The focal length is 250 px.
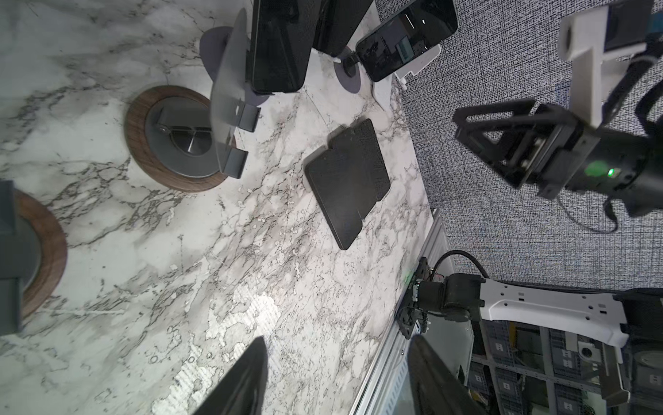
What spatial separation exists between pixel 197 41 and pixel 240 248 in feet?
0.678

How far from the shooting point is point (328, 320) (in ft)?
1.201

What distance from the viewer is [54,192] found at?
0.573 feet

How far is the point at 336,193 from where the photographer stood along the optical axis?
0.392m

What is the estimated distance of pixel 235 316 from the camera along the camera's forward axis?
261 millimetres

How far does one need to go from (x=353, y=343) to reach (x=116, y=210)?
35.8 cm

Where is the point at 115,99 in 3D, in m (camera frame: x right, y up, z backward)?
(-0.175, 0.082, -0.204)

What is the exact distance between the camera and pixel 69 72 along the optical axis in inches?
7.32

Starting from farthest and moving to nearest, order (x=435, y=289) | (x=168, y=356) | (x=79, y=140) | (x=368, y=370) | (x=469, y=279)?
(x=435, y=289), (x=469, y=279), (x=368, y=370), (x=168, y=356), (x=79, y=140)

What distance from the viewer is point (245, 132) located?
29.0 centimetres

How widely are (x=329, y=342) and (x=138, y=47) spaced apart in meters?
0.385

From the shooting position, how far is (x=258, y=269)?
0.286 m

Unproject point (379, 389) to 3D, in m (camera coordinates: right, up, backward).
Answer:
(0.089, -0.314, -0.445)

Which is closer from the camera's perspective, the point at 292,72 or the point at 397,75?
the point at 292,72

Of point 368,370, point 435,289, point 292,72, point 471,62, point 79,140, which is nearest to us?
point 79,140

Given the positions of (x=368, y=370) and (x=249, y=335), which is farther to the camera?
(x=368, y=370)

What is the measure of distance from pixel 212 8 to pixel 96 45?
0.407ft

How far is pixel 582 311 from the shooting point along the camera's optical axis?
1.285ft

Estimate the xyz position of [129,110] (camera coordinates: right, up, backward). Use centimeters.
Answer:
(-16.6, 7.4, -20.6)

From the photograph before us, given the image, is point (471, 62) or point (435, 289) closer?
point (435, 289)

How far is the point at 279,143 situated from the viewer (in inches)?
12.81

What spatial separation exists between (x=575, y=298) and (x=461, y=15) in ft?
1.915

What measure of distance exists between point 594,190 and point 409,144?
44.3 cm
